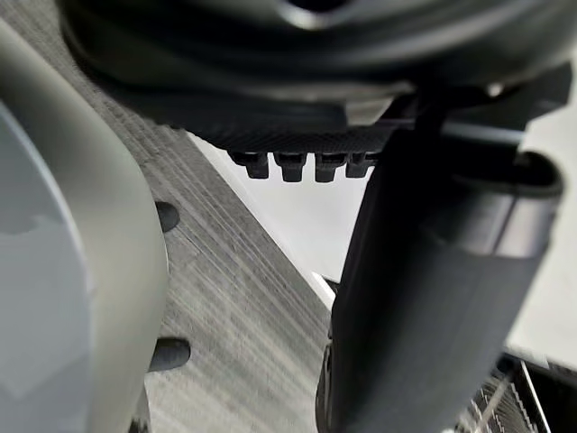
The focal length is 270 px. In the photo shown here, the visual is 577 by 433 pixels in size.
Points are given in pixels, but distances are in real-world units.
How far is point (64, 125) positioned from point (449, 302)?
0.136m

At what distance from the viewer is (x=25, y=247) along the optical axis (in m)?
0.079

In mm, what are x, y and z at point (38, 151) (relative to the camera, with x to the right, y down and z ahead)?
(-82, -25, 83)

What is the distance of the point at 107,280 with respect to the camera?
9.4 centimetres

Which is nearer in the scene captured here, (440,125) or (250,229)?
(440,125)

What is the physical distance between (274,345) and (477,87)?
82.9cm

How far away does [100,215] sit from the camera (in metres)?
0.095

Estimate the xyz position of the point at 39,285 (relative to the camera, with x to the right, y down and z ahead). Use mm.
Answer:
(-79, 17, 81)

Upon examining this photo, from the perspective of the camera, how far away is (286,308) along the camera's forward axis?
785 mm

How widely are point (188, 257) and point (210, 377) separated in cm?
32.1

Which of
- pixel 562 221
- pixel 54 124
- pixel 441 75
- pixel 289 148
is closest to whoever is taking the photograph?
pixel 441 75

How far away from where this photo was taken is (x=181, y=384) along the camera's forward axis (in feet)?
2.145

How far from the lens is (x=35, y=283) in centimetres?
8.0

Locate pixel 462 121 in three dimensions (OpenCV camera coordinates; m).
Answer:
(0.027, -0.018, 0.045)

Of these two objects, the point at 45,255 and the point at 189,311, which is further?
the point at 189,311

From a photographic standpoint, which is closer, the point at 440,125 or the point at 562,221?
the point at 440,125

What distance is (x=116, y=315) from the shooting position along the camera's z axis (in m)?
0.097

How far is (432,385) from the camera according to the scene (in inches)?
2.10

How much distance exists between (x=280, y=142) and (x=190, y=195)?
599 millimetres

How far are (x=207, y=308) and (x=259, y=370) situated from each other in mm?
253

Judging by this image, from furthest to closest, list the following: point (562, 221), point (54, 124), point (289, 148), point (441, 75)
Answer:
point (562, 221) > point (54, 124) > point (289, 148) > point (441, 75)

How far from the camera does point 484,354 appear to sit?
50mm

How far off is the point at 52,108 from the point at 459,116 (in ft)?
0.448
